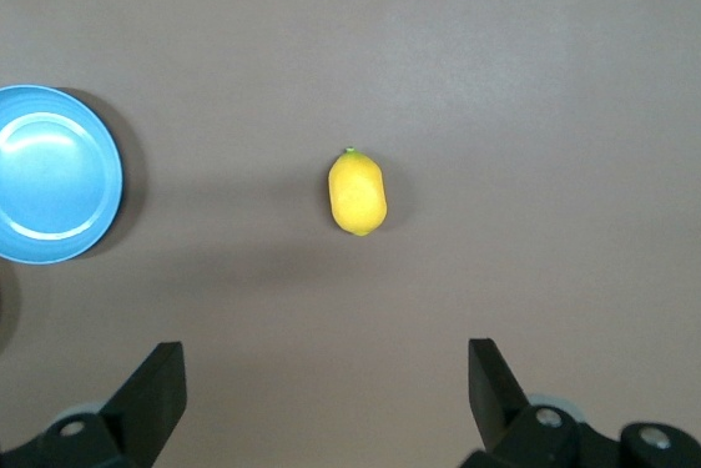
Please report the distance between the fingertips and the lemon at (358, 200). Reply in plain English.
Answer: From the fingertips, the distance to the lemon at (358, 200) comes to 313 millimetres.
